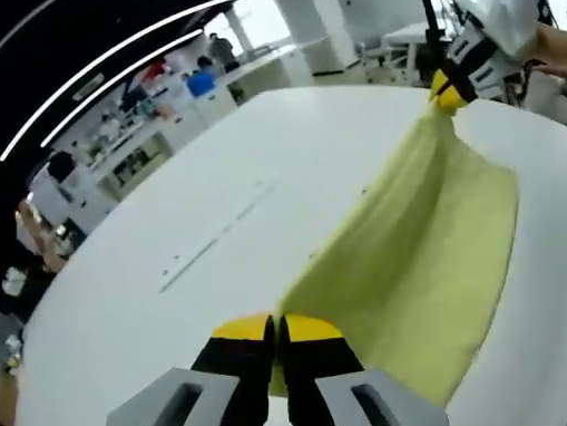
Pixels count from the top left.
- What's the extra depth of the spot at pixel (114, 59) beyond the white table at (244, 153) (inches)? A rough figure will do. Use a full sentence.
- The offset in depth of the spot at pixel (114, 59) relative to the white table at (244, 153) is 122 in.
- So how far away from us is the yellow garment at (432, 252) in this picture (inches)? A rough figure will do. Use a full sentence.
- From where the picture was taken, the yellow garment at (432, 252) is about 8 in away.
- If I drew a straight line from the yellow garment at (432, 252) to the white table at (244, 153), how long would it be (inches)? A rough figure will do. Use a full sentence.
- distance from the yellow garment at (432, 252) to the white table at (244, 153) is roughly 19 in
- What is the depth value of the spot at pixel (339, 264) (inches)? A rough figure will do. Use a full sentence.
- Measured from the camera, the spot at pixel (339, 264) is 6 in away.
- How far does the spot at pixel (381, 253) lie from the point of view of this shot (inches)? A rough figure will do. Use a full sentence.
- The depth at the spot at pixel (381, 253) is 6 in.
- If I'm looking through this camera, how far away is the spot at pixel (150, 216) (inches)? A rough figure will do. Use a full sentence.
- In camera coordinates, the spot at pixel (150, 216) has a depth of 21 in.
